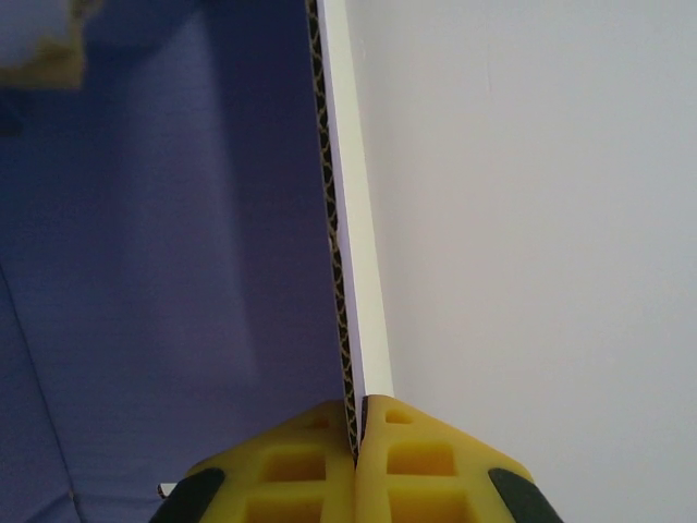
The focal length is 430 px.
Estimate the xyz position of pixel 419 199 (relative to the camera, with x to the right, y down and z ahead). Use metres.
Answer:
(0.066, -0.058, 0.408)

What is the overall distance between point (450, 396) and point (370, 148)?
0.884 feet

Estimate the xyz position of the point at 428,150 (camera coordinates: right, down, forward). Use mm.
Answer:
(72, -102, 396)

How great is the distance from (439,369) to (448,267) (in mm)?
112

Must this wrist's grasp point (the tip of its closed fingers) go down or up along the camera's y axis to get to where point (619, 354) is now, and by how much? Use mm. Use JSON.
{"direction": "down", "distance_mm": 49}

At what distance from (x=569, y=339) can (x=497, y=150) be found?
0.613 ft

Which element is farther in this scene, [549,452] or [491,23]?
[549,452]

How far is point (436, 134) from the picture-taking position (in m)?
0.391

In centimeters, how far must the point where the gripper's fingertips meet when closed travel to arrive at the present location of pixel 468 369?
37.1

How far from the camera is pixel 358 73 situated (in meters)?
0.391

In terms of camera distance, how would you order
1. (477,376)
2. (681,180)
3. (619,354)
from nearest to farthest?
1. (681,180)
2. (619,354)
3. (477,376)

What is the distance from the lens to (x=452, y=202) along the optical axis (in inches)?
15.73

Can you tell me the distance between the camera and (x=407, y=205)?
413mm

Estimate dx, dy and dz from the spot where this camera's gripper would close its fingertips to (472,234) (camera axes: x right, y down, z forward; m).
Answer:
(0.113, -0.060, 0.307)

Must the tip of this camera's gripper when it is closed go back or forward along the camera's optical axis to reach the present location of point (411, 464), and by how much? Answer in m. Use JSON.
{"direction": "back", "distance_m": 0.022}

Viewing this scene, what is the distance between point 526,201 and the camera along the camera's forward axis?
0.377 meters

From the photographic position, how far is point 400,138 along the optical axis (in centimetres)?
40.1

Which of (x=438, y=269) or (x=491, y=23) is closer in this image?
(x=491, y=23)

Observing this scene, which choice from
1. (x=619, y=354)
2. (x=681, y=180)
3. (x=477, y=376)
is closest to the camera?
(x=681, y=180)

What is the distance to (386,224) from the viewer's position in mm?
421

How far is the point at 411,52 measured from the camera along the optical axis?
0.378 metres

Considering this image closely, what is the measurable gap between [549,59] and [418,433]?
0.362 m

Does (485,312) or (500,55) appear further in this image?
(485,312)

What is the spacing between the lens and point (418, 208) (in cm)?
41.1

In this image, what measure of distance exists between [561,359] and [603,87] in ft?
0.790

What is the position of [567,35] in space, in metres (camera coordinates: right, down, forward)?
(0.171, -0.178, 0.332)

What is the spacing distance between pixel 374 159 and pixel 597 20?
207 mm
